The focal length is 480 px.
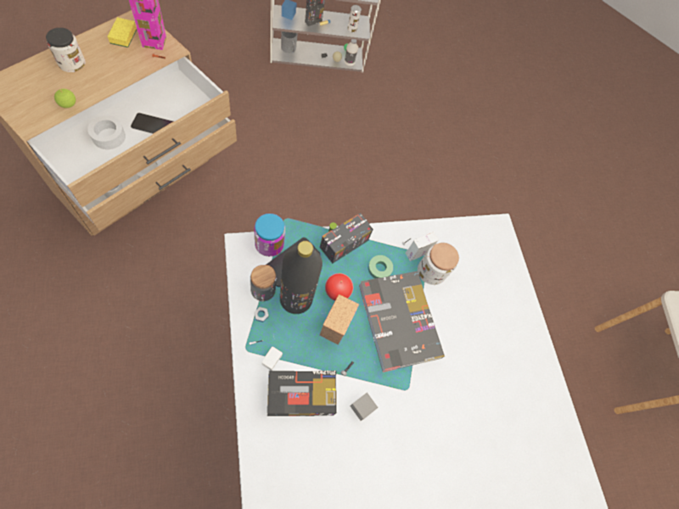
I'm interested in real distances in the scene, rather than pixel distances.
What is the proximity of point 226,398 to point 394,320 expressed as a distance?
101.5 centimetres

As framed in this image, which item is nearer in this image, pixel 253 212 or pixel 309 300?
pixel 309 300

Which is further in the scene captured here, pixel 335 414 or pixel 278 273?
pixel 278 273

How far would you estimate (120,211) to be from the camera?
68.72 inches

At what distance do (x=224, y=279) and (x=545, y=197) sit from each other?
5.781 feet

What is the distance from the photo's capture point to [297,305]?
3.864 feet

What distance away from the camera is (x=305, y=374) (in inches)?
44.05

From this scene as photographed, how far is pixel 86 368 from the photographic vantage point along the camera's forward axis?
1.916 m

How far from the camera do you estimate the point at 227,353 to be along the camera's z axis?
2021mm

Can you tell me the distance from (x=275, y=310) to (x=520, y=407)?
26.64 inches

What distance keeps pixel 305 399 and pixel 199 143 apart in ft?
3.712

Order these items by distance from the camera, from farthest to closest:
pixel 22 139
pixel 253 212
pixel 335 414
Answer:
1. pixel 253 212
2. pixel 22 139
3. pixel 335 414

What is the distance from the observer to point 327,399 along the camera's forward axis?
3.617 ft

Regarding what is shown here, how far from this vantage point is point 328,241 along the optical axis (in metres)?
1.263

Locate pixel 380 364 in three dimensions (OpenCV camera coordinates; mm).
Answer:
(105, 280, 1216)

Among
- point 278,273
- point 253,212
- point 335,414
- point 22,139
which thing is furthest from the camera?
point 253,212

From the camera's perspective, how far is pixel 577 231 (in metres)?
2.550

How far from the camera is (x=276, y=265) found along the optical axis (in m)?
1.282

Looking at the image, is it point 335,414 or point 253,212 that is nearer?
point 335,414

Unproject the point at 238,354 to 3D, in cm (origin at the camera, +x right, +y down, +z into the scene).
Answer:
(-24.8, 24.6, 117.8)

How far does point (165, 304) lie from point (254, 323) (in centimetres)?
101.2

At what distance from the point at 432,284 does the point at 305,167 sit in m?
1.340

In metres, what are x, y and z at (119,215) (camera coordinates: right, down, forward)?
(-0.810, -0.145, 1.756)
